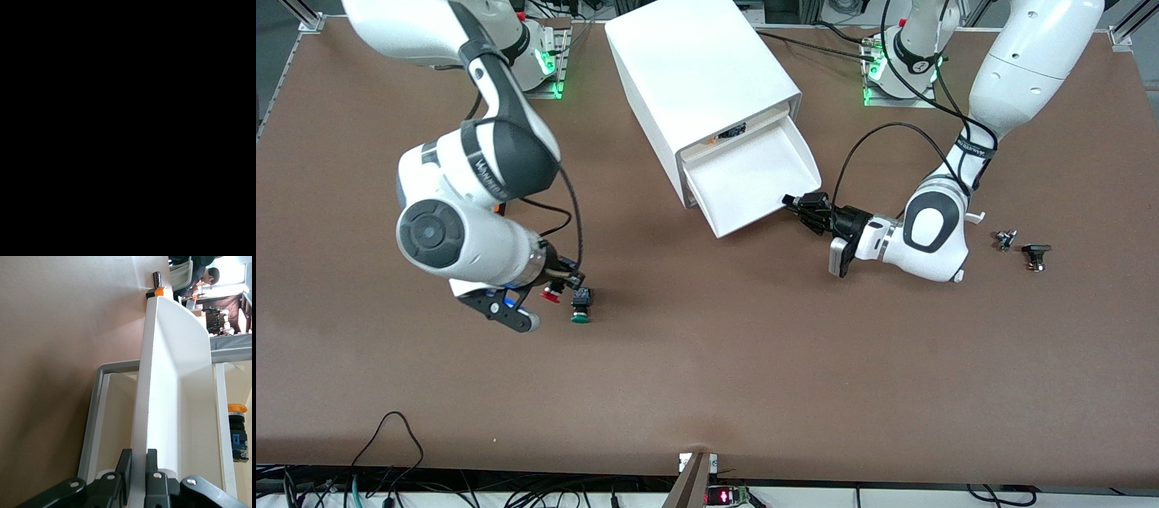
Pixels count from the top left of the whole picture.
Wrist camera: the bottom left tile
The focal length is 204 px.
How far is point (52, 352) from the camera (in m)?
0.27
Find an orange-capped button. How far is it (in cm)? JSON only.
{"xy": [238, 432], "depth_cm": 28.3}
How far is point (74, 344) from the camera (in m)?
0.32
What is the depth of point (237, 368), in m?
0.34
